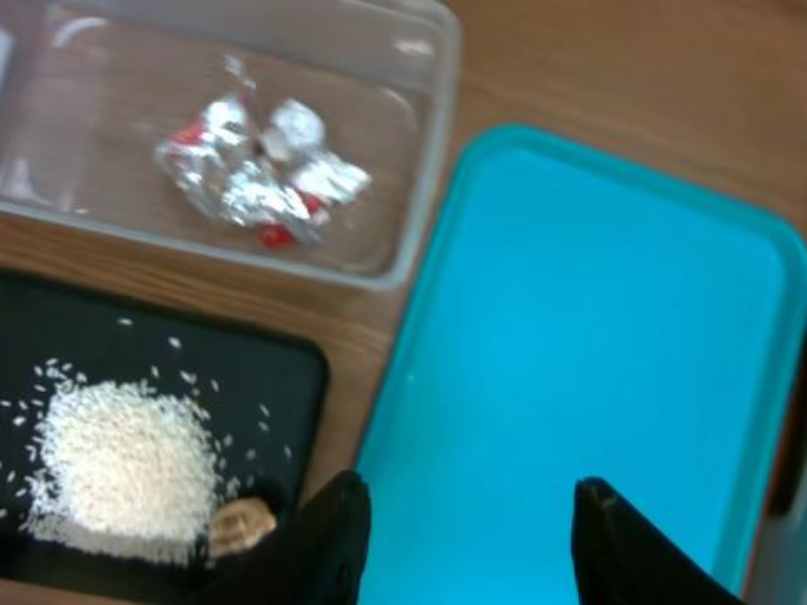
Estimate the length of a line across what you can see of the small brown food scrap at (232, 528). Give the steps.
Actual span: about 4.5 cm
Edges: (208, 541), (269, 511)
Span in pixels = sqrt((269 - 208)^2 + (541 - 511)^2) = 68 px
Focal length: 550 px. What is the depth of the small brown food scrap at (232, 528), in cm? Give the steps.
Depth = focal length * actual span / span in pixels = 550 * 4.5 / 68 = 36.4 cm
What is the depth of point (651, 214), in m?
0.446
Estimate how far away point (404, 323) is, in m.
0.407
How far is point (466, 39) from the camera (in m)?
0.444
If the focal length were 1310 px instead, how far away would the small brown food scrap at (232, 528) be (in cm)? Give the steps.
Depth = focal length * actual span / span in pixels = 1310 * 4.5 / 68 = 86.7 cm
